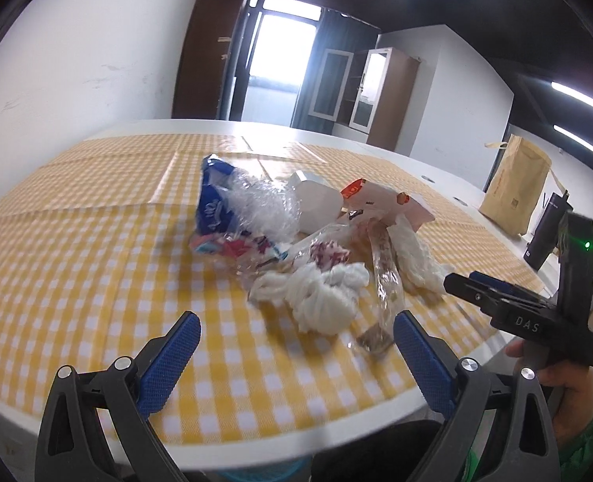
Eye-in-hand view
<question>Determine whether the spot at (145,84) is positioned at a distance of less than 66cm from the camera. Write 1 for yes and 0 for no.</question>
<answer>0</answer>
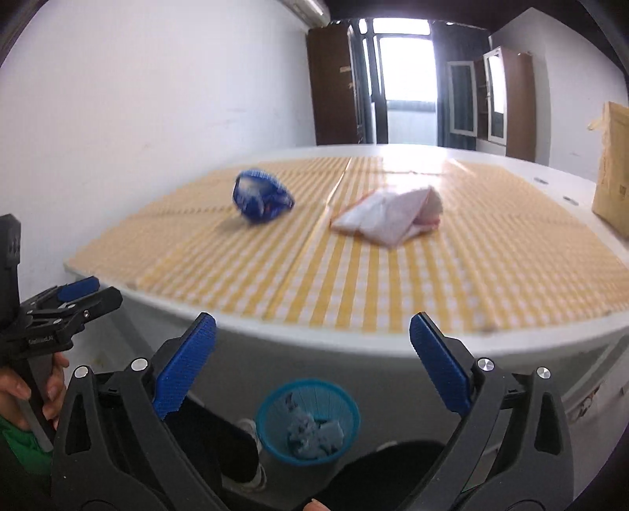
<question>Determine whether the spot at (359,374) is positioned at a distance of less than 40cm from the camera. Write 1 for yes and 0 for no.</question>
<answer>1</answer>
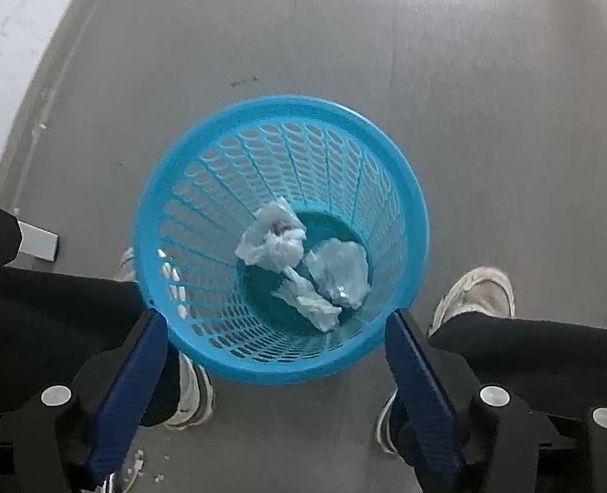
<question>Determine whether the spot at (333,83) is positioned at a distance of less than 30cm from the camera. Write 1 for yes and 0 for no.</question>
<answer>0</answer>
